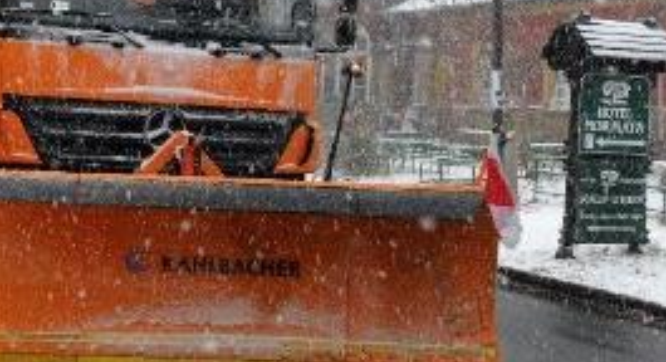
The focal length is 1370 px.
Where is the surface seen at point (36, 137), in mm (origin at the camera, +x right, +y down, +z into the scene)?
(-1653, -245, 7563)

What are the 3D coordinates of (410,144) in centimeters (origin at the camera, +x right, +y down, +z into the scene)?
(174, -82, 3076)

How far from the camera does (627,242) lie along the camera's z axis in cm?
1533

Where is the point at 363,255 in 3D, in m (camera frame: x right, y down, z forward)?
(0.15, 0.38, 7.05)

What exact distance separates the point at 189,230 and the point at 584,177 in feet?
29.2

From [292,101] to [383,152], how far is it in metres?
23.7

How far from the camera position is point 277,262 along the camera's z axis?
22.7 feet

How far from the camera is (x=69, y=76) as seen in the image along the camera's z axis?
7556mm

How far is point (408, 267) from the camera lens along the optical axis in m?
7.08

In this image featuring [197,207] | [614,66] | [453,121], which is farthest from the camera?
[453,121]

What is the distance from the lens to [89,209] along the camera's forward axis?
673 cm

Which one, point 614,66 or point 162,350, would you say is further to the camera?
point 614,66

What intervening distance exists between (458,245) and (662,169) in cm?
2156

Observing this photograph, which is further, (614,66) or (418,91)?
(418,91)

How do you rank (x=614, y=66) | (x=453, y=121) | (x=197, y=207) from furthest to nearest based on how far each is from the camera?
1. (x=453, y=121)
2. (x=614, y=66)
3. (x=197, y=207)

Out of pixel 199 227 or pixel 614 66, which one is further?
pixel 614 66

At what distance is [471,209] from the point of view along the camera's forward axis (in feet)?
22.9

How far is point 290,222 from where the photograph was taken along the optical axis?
6.95 m

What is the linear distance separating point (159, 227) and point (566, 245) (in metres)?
9.35

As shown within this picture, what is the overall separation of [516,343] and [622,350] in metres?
0.80

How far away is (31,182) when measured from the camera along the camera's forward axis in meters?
6.44

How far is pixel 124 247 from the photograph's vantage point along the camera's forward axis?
265 inches

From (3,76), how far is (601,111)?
884cm
